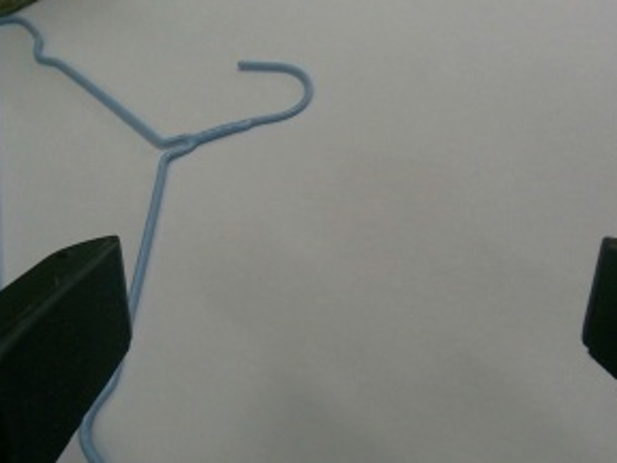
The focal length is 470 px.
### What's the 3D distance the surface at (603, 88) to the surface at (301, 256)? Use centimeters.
~20.7 cm

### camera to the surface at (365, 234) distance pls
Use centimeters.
~23.5 cm

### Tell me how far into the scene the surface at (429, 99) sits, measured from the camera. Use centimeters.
~28.0 cm

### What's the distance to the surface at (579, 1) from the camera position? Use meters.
~0.318 m

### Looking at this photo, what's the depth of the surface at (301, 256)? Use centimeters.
~23.1 cm

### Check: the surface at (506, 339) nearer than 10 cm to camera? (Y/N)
N

